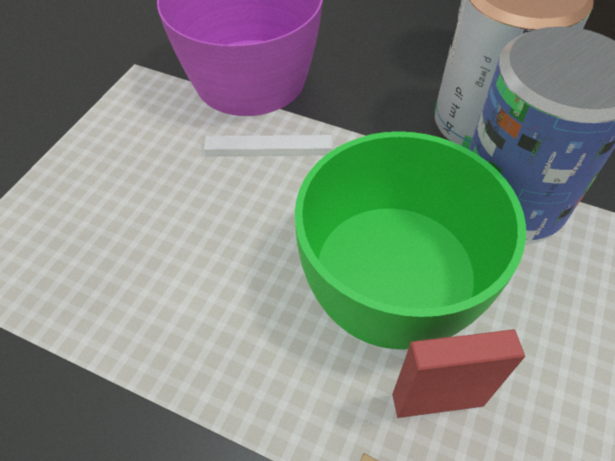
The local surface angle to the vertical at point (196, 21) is 12 degrees.
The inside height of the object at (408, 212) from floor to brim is 57 mm.
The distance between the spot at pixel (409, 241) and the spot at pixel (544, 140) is 101 mm.
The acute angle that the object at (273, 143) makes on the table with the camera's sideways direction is 0 degrees.
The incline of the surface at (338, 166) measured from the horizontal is 88 degrees.
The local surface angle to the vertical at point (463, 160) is 1 degree.
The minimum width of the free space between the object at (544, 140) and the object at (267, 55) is 129 mm.
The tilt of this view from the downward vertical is 35 degrees.
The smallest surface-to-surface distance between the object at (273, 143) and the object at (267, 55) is 26 mm.
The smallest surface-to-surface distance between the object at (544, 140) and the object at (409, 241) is 7 mm.
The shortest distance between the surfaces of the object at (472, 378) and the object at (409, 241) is 13 mm.
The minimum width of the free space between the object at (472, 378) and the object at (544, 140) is 98 mm.
